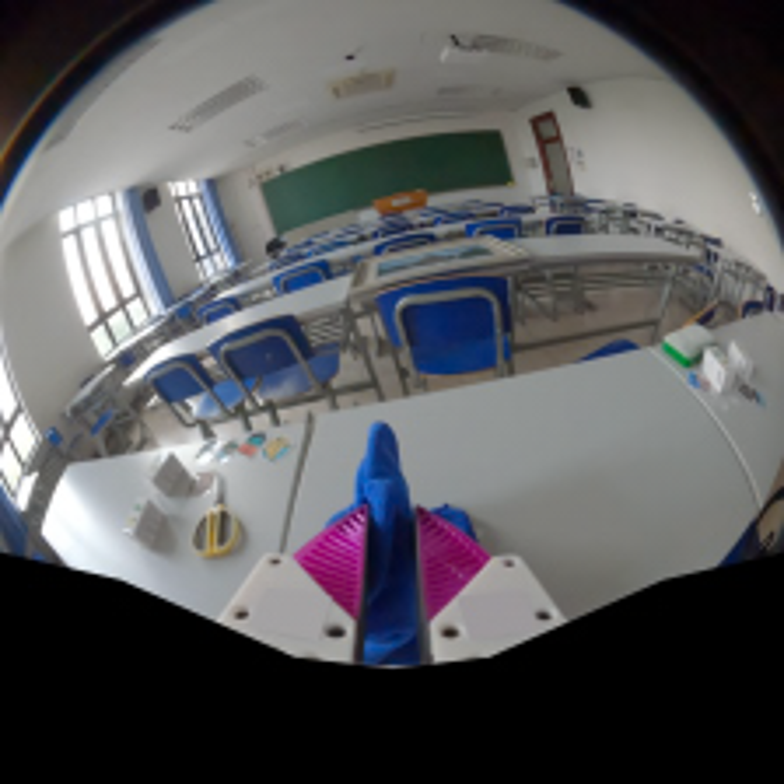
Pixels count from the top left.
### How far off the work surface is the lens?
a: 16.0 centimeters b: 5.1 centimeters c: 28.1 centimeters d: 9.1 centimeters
c

